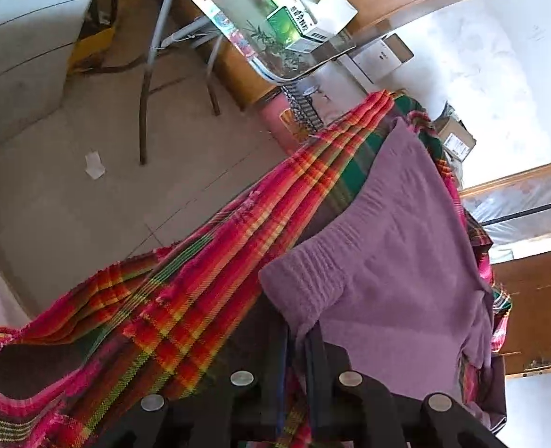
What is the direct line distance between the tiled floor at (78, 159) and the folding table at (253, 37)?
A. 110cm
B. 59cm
B
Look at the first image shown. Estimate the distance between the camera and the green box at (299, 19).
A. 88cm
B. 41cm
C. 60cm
B
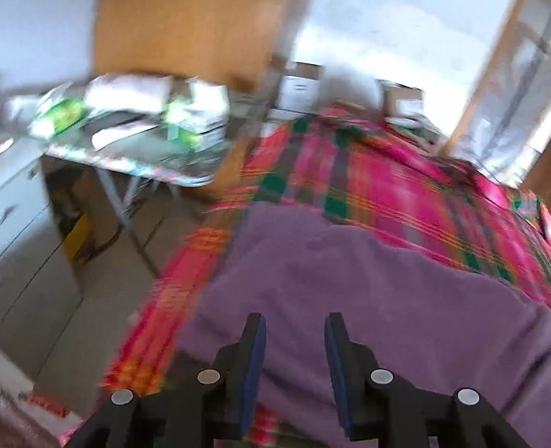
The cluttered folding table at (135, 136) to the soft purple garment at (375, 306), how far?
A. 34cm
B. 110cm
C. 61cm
C
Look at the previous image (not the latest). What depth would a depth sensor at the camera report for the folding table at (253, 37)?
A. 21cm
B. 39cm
B
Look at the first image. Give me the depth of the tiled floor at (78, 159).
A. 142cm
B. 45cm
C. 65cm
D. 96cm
C
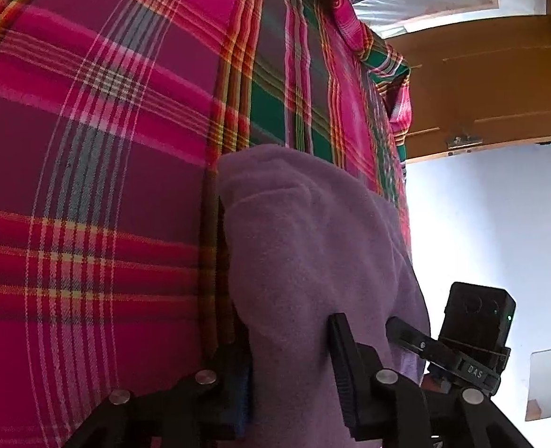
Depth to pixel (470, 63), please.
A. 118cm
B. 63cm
A
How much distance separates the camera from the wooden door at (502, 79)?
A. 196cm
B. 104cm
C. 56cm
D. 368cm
B
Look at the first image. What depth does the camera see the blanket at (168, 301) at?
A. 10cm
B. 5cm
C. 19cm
A
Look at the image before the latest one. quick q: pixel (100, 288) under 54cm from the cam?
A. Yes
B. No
B
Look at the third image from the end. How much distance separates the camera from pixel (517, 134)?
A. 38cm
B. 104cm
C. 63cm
B
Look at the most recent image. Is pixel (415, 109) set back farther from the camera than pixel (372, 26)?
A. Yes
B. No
B
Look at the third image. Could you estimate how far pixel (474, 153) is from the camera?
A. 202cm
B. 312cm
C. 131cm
C
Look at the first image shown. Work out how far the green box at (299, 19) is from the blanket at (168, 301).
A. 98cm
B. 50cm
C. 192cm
B
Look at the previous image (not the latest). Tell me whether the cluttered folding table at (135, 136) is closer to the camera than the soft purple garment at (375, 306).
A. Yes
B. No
B
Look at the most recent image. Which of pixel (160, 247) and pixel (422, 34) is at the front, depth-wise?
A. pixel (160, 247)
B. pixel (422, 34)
A
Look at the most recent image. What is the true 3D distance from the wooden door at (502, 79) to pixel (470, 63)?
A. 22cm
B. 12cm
A
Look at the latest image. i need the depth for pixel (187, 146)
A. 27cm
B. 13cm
B
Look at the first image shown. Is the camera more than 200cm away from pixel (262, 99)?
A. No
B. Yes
A
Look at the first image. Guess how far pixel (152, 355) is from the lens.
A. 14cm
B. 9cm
B
